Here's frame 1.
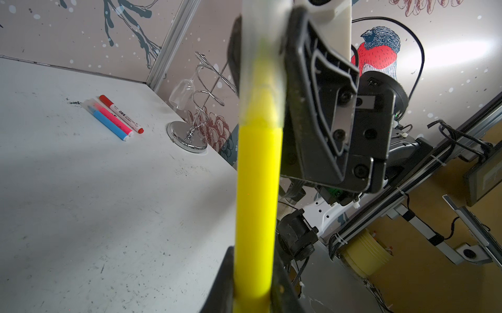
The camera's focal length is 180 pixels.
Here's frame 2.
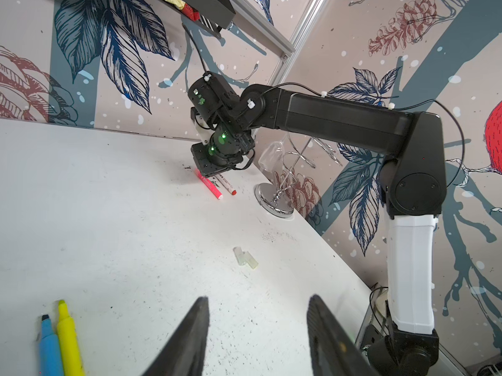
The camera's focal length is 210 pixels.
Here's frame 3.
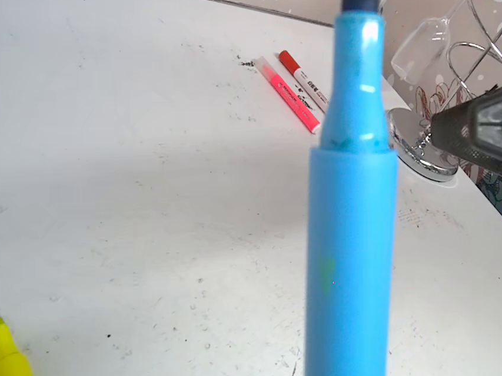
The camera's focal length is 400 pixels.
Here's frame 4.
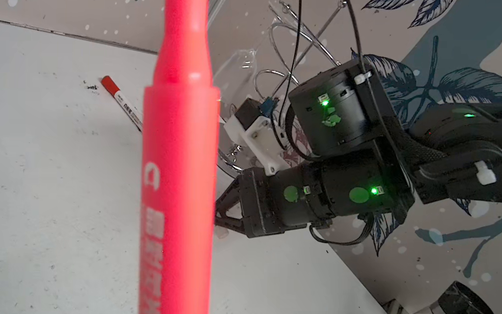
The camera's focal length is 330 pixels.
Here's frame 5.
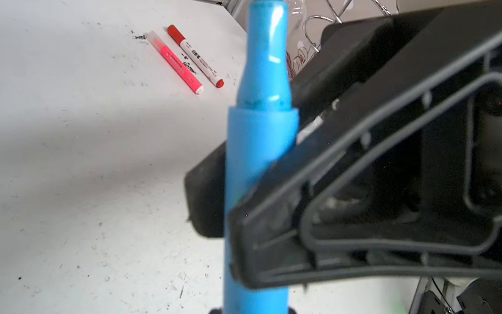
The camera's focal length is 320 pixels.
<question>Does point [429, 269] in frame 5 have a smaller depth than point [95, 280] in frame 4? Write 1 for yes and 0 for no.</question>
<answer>1</answer>
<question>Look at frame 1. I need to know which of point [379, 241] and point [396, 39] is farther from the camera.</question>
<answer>Point [379, 241].</answer>
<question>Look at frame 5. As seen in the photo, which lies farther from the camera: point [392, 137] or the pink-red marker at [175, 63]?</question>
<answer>The pink-red marker at [175, 63].</answer>
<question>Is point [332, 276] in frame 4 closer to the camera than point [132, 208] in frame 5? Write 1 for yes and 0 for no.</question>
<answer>0</answer>
